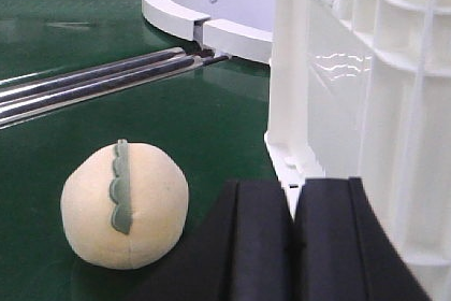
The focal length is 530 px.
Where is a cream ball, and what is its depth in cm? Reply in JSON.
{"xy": [125, 200], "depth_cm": 30.9}
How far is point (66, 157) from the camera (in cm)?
46.0
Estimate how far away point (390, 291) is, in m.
0.076
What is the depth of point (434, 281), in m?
0.249
